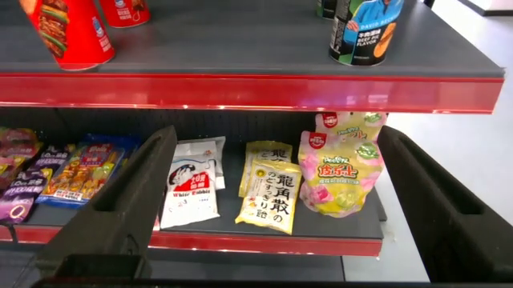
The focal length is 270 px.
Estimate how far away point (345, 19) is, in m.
0.271
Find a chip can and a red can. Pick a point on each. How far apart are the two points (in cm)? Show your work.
Chip can: at (365, 18), depth ≈ 26.1 cm
Red can: at (65, 19), depth ≈ 26.2 cm
Offset in the image plane ≈ 29.6 cm
Depth offset = 26.2 - 26.1 = 0.1 cm
Straight-line distance = sqrt(offset in the image plane^2 + depth offset^2) = sqrt(29.6^2 + 0.1^2) = 29.6 cm
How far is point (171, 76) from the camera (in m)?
0.298
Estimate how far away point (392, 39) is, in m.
0.341
